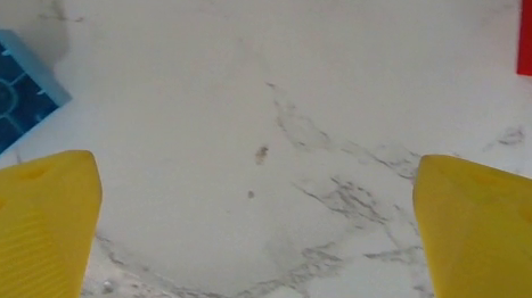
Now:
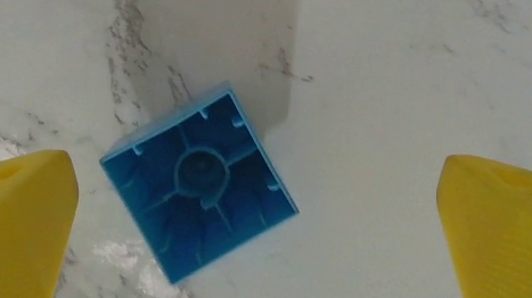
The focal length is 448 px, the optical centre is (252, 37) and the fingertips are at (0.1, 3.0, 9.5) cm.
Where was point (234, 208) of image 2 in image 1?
[25, 116]
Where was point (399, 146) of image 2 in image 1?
[160, 56]
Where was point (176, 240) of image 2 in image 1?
out of view
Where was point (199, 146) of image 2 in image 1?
out of view
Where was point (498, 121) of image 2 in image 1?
[232, 25]
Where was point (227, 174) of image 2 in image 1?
[13, 93]
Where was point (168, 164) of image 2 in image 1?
out of view
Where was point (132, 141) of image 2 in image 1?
out of view
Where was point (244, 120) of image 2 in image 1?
[12, 52]
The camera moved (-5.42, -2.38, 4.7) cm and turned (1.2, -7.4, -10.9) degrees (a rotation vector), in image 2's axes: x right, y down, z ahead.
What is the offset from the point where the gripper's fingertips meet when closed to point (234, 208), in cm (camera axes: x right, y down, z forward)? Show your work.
Match in image 1: (25, 116)
Lens distortion: small
With the camera's turn undone = (25, 116) rotated by (-1.2, 7.4, 10.9) degrees = (82, 84)
Shift in x = 82 - 234 = -152 px
Pixels from centre = 82 - 252 = -170 px
Depth = (focal length * move right - pixels from centre * move ahead) / shift = (448 * (-5.42) - (-170) * 4.7) / (-152) = (-2428.16 - (-799)) / (-152) = -1629.16 / (-152) = 10.7 cm
Right of the camera = (x - centre x) * depth / focal length = (234 - 252) * 10.7 / 448 = -0.4 cm
Down from the camera = (y - centre y) * depth / focal length = (208 - 37) * 10.7 / 448 = 4.1 cm
From the fingertips = (right, down, depth) - fingertips = (-0.4, 4.1, 10.7) - (0.1, 3.0, 9.5) = (-0.5, 1.1, 1.2) cm
Between the fingers? maybe
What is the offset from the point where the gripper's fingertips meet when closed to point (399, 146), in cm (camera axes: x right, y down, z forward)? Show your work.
Match in image 1: (160, 56)
Lens distortion: small
With the camera's turn undone = (160, 56) rotated by (-1.2, 7.4, 10.9) degrees = (216, 53)
Shift in x = 216 - 399 = -183 px
Pixels from centre = 216 - 252 = -36 px
Depth = (focal length * move right - pixels from centre * move ahead) / shift = (448 * (-5.42) - (-36) * 4.7) / (-183) = (-2428.16 - (-169.2)) / (-183) = -2258.96 / (-183) = 12.3 cm
Right of the camera = (x - centre x) * depth / focal length = (399 - 252) * 12.3 / 448 = 4.0 cm
Down from the camera = (y - centre y) * depth / focal length = (146 - 37) * 12.3 / 448 = 3.0 cm
From the fingertips = (right, down, depth) - fingertips = (4.0, 3.0, 12.3) - (0.1, 3.0, 9.5) = (3.9, 0.0, 2.8) cm
Between the fingers? no
